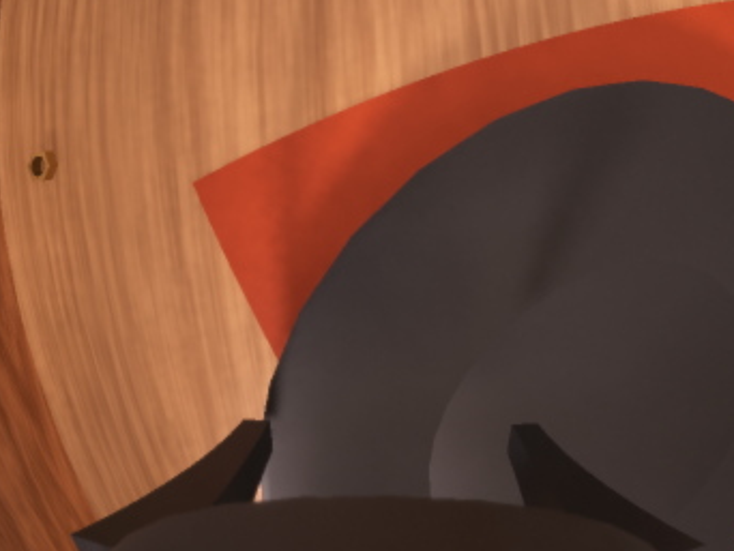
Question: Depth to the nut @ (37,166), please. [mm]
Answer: Looks like 117 mm.

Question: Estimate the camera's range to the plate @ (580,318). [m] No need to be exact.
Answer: 0.12 m, roughly.

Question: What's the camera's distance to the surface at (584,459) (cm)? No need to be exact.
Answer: Estimated at 14 cm.

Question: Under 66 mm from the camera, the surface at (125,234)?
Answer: no

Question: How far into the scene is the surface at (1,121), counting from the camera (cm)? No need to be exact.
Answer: Depth: 11 cm.

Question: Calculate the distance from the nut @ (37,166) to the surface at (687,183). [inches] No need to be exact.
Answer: Roughly 8 in.

